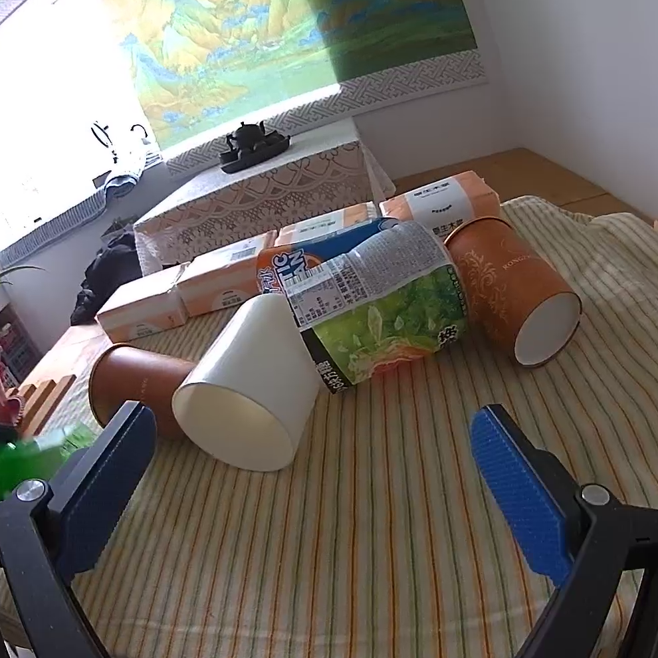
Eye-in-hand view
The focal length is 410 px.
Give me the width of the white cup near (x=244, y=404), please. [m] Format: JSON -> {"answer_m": 0.067}
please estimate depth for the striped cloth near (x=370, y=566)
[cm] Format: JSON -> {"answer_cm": 15.5}
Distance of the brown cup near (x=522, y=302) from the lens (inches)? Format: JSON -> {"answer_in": 7.9}
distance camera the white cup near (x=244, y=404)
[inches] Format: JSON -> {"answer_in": 7.7}
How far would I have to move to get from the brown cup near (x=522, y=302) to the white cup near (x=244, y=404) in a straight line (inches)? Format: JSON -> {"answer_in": 6.1}
